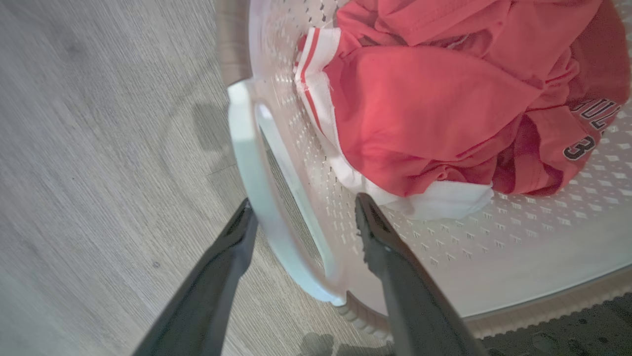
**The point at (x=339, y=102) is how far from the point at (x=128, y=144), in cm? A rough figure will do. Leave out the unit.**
23

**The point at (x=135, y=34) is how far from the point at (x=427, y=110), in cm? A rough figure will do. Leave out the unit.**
26

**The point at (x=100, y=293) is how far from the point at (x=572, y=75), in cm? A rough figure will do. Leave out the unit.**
58

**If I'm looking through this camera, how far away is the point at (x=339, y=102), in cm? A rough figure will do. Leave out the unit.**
16

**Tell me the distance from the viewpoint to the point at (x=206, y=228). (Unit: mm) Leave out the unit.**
289

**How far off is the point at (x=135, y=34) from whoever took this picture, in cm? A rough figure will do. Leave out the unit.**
21

